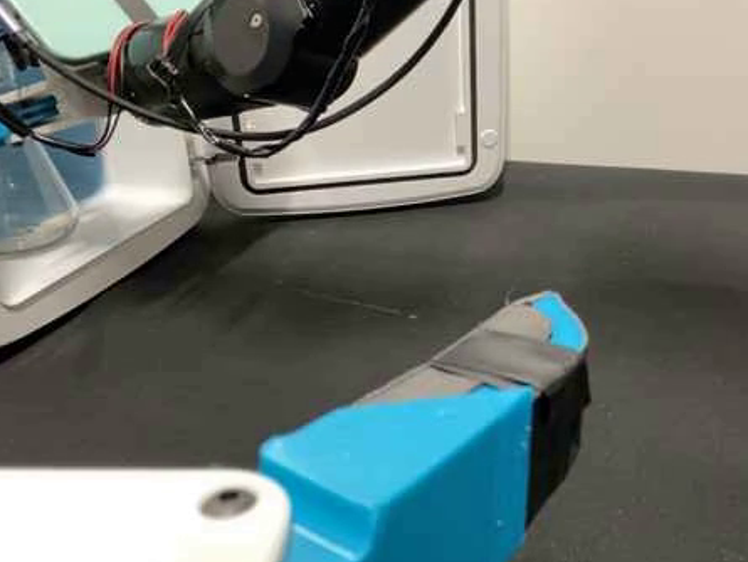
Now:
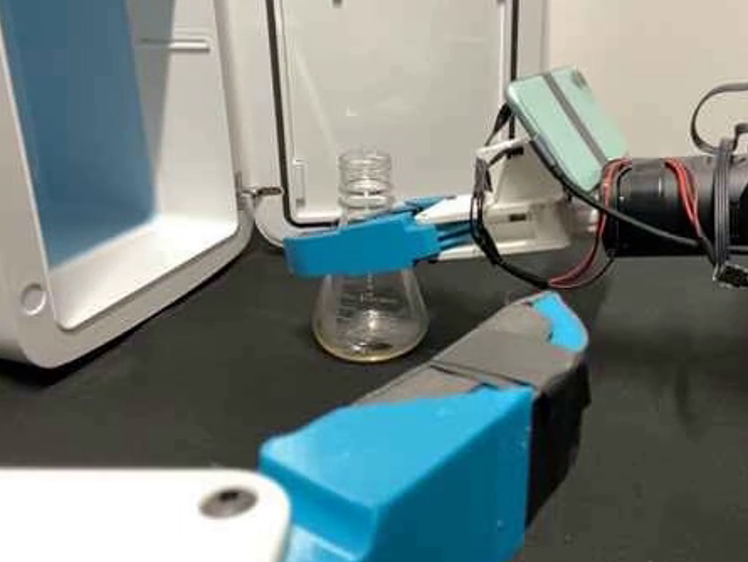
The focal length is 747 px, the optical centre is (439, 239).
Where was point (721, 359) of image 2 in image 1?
[690, 305]
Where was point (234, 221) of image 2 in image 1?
[188, 190]
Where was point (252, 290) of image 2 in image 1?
[210, 259]
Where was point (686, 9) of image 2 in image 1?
out of view
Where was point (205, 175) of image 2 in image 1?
[155, 143]
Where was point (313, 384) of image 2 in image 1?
[275, 351]
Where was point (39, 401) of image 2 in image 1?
out of view
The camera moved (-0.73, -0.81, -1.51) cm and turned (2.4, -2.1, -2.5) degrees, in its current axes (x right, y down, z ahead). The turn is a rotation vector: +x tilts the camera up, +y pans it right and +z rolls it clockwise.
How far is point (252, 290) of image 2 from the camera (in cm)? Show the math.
In image 1: (210, 259)
Lens distortion: small
Corrected for the turn = (210, 259) rotated by (-2.4, 2.1, 2.5) degrees = (238, 281)
Parallax in x = 238 - 252 = -14 px
Pixels from centre = 238 - 439 = -201 px
Depth = (focal length * move right - pixels from centre * move ahead) / parallax = (747 * (-0.73) - (-201) * (-1.51)) / (-14) = (-545.31 - 303.51) / (-14) = -848.82 / (-14) = 60.6 cm
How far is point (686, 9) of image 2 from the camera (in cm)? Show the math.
In image 1: out of view, so can't triangulate
Estimated depth: about 71.3 cm
